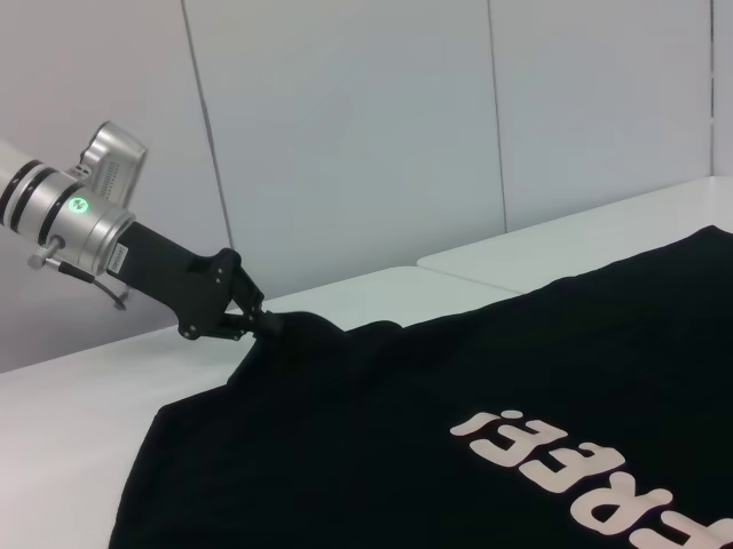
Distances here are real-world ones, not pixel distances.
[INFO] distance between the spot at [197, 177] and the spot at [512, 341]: 43.1 centimeters
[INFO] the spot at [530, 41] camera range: 95.4 centimeters
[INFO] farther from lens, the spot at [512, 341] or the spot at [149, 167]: The spot at [149, 167]
